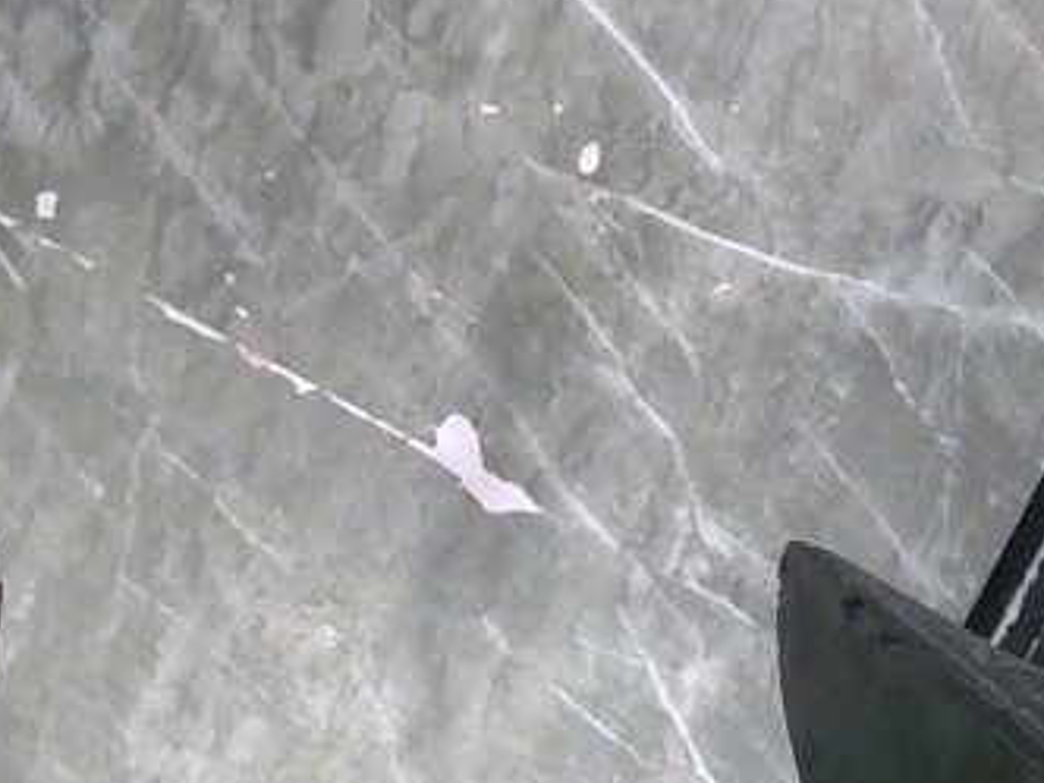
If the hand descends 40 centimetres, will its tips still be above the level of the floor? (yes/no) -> no
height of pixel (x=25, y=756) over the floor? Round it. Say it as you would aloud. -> zero centimetres
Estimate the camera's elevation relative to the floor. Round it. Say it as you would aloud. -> thirty-four centimetres
